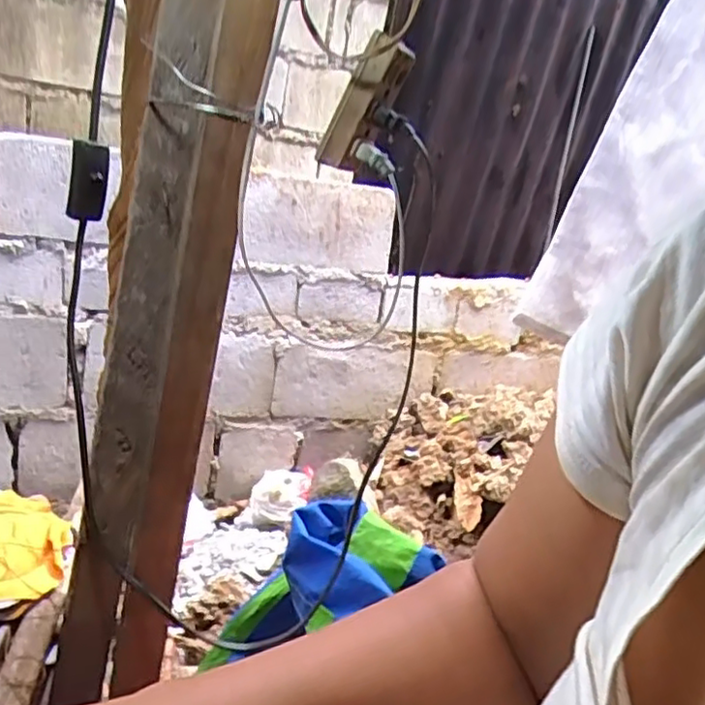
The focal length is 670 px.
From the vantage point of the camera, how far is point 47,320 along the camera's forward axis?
134.3cm

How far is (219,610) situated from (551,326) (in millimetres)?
775

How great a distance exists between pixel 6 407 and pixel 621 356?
1.35 meters

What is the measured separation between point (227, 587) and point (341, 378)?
54.5 cm

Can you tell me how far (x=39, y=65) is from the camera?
2254 millimetres

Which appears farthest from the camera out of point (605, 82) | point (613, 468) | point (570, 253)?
point (605, 82)

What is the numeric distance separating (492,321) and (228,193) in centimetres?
124.0

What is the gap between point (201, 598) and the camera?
1204mm

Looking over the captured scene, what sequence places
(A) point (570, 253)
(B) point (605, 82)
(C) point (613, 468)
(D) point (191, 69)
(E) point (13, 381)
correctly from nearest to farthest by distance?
(C) point (613, 468), (D) point (191, 69), (A) point (570, 253), (E) point (13, 381), (B) point (605, 82)

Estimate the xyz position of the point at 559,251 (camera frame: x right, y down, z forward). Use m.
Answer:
(0.352, -0.172, 1.137)

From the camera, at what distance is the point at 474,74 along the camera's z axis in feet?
5.19

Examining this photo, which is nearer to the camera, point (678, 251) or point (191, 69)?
point (678, 251)

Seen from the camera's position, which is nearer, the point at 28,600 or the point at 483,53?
the point at 28,600

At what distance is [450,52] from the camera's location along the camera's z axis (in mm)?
1526

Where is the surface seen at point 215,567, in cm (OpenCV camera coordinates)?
(-25.9, 40.7, 126.4)

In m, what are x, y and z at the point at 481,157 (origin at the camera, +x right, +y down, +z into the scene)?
(0.334, -0.505, 1.729)

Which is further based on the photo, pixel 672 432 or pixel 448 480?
pixel 448 480

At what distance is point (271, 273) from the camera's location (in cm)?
146.0

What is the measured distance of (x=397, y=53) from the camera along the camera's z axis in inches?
19.71

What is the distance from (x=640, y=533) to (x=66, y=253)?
133.6cm

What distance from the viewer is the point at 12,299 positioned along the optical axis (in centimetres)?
133.3

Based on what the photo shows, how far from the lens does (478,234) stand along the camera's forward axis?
180.7 centimetres

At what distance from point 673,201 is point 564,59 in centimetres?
64.7
